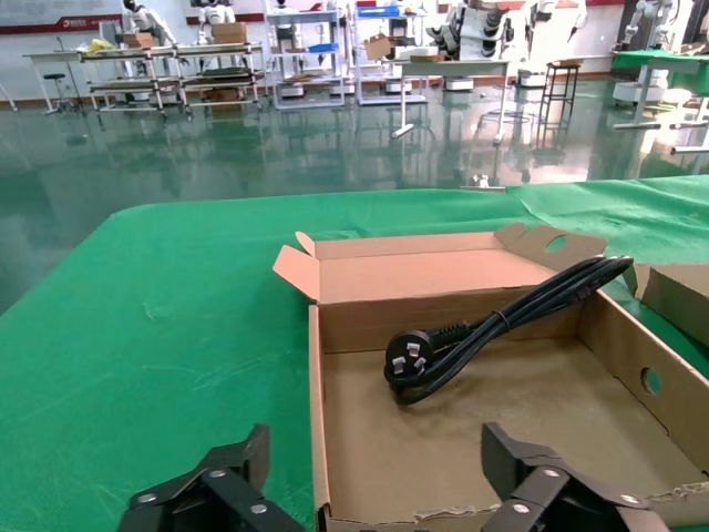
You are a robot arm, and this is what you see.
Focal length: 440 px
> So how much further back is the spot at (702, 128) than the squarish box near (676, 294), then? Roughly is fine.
Roughly 3.2 m.
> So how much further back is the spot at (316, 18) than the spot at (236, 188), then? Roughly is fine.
Roughly 1.5 m.
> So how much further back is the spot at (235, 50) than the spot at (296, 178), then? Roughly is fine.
Roughly 1.4 m.
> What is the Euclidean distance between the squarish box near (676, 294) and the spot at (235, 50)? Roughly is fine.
Around 4.7 m, point to point.
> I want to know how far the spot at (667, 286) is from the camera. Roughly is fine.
Estimated at 0.4 m.
